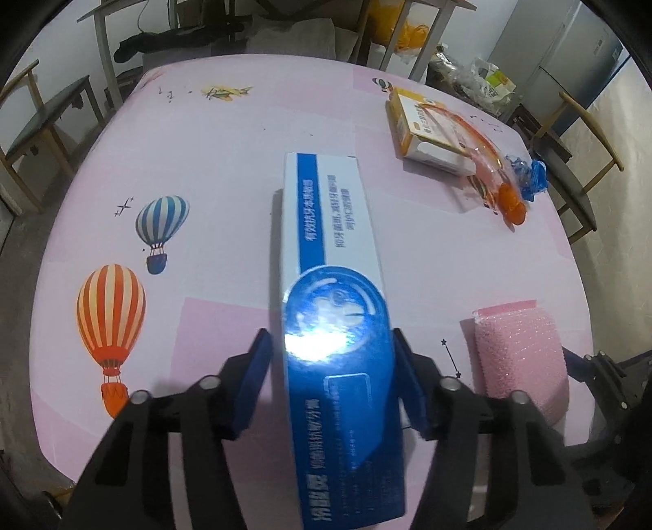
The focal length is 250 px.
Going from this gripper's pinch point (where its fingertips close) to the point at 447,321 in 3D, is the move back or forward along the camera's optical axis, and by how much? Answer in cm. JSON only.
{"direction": "forward", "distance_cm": 2.1}

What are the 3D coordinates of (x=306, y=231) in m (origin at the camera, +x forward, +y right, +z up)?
(0.120, -0.010, 0.020)

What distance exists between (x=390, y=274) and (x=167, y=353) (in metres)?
0.142

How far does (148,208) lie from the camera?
145mm

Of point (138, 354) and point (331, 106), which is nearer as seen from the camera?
point (138, 354)

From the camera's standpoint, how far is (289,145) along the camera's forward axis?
195 millimetres

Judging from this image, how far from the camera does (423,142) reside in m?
0.193

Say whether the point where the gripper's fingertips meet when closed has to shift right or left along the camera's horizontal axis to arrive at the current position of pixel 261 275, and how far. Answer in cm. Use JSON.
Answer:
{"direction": "left", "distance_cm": 3.8}

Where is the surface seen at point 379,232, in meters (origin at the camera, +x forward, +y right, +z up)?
(0.171, 0.037, 0.029)

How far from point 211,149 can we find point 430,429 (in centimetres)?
23.6

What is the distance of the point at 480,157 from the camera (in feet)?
0.604

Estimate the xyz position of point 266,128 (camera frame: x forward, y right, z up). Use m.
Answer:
(0.201, -0.057, 0.136)

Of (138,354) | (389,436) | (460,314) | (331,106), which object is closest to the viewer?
(389,436)

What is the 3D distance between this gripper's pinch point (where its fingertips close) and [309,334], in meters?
0.034

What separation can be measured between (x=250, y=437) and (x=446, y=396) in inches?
3.74

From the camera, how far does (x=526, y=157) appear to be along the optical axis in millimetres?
308

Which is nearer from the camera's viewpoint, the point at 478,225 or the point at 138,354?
the point at 138,354

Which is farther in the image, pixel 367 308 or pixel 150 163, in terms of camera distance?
pixel 150 163

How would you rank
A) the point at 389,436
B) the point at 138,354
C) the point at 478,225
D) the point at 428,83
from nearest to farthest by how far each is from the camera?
the point at 389,436, the point at 138,354, the point at 478,225, the point at 428,83

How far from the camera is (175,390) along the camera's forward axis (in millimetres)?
104

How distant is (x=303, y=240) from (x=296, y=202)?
2.4 cm

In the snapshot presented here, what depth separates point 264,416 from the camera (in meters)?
0.109

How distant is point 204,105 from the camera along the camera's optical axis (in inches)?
8.26

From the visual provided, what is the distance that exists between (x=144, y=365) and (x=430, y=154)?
0.860 ft

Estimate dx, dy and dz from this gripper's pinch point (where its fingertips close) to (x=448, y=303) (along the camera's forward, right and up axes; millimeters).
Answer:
(27, 84, 15)

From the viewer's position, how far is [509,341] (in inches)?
4.89

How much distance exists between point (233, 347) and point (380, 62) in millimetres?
1522
